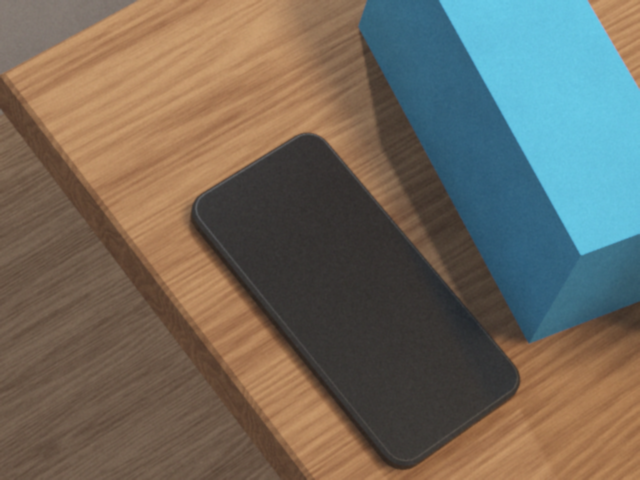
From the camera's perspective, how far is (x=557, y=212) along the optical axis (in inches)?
36.19

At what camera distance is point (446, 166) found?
3.303 ft

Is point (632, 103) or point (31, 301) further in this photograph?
point (31, 301)

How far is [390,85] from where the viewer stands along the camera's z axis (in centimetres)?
103.5

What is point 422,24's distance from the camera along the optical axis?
0.980 metres

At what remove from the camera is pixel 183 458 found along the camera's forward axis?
1.769 metres

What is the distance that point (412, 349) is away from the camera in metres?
0.968

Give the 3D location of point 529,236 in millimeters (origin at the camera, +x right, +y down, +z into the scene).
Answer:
(87, -1, 951)

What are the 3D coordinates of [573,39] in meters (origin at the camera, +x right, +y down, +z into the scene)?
(0.106, -0.084, 0.958)

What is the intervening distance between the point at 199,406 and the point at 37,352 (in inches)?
5.24

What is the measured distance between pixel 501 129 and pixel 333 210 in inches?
3.59

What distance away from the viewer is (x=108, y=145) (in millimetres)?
998

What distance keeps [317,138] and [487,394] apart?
0.452ft

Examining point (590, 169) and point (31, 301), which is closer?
point (590, 169)

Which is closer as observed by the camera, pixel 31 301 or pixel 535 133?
pixel 535 133

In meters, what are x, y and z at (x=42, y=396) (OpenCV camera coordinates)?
(-0.215, 0.121, 1.773)

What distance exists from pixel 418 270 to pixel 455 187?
0.044 metres

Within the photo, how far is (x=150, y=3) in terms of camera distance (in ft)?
3.394

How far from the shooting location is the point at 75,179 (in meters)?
0.994

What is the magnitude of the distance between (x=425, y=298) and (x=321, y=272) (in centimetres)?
4.6

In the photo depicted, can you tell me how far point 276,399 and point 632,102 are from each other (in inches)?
7.58
